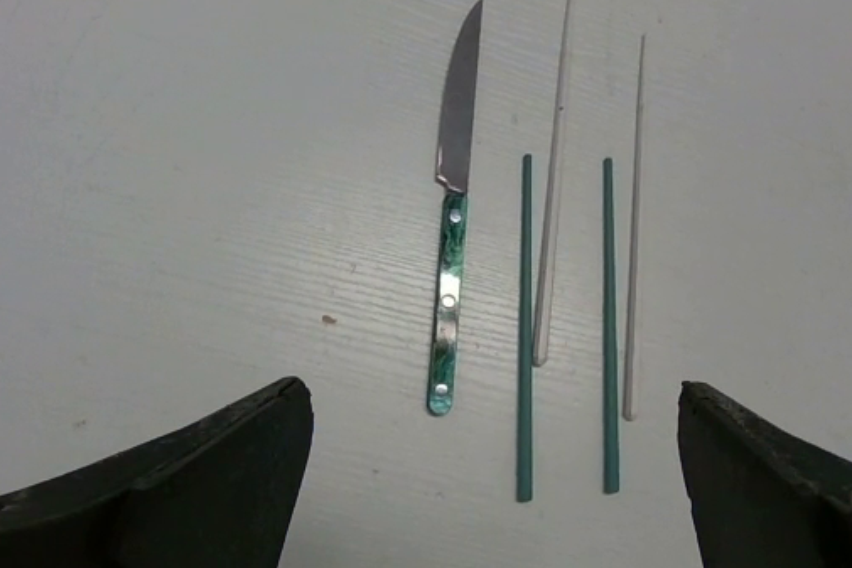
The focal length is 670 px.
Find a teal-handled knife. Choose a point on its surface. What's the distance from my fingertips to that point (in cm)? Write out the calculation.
Where the fingertips would meet: pixel (491, 396), depth ~ 14.9 cm
Teal-handled knife: pixel (458, 96), depth ~ 36.6 cm
Forward = object depth - fingertip depth = 36.6 - 14.9 = 21.7 cm
Right of the fingertips ~ -2.6 cm
Down from the fingertips ~ -14.1 cm
Total distance = sqrt(forward**2 + right**2 + down**2) = sqrt(21.7**2 + (-2.6)**2 + (-14.1)**2) = 26.0 cm
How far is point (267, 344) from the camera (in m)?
0.325
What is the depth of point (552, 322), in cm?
36.2
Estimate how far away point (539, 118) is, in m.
0.377
